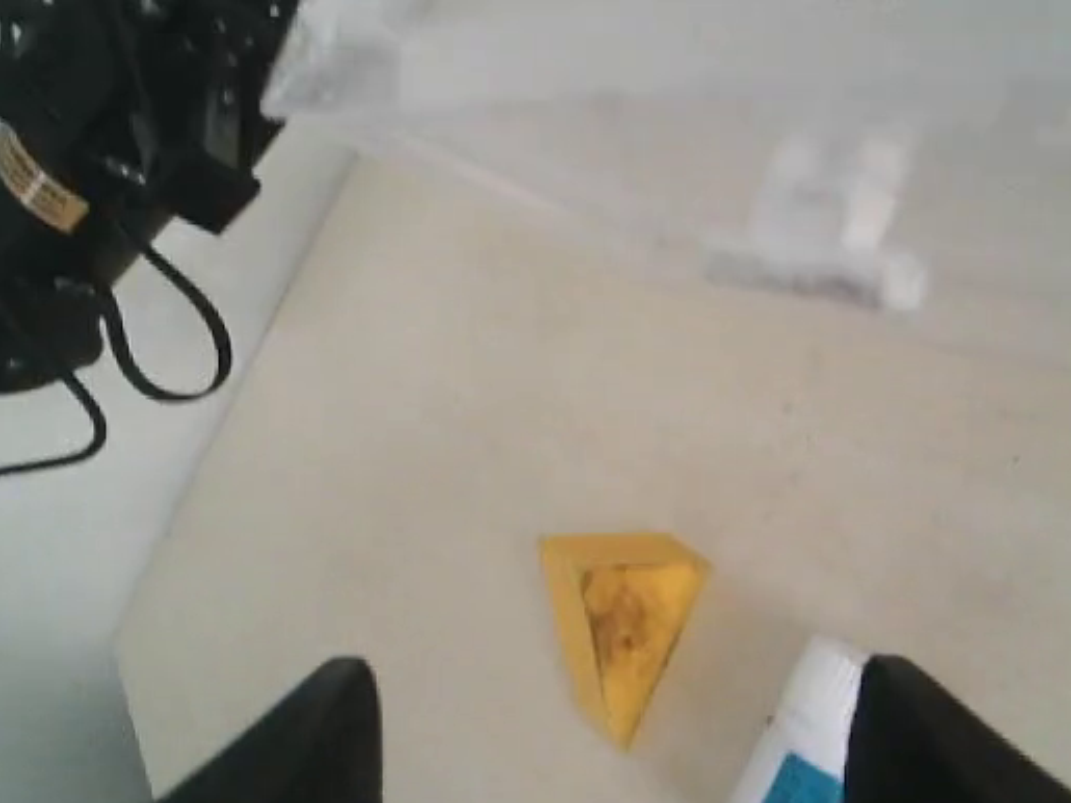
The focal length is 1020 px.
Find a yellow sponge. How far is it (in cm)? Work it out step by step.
Pixel: (622, 587)
Edge pixels: (551, 597), (670, 652)
Apparent span = sqrt((670 - 551)^2 + (652 - 597)^2) = 131 px
Actual span ≈ 4.5 cm
Depth = focal length * actual span / apparent span = 1020 * 4.5 / 131 = 35.0 cm
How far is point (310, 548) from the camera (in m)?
0.64
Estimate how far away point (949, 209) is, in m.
0.32
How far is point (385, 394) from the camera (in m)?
0.64
